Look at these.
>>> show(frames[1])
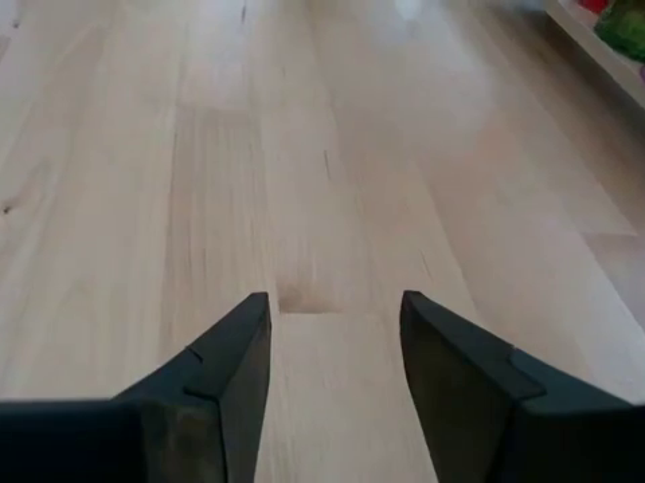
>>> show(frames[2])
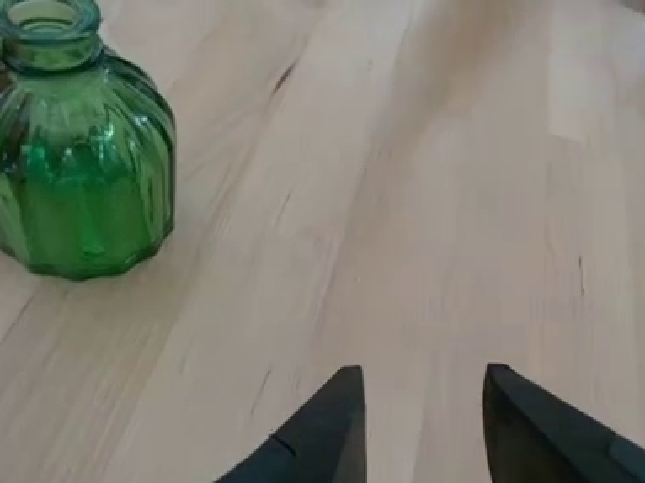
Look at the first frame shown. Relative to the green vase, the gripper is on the left.
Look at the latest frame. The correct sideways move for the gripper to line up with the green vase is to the left.
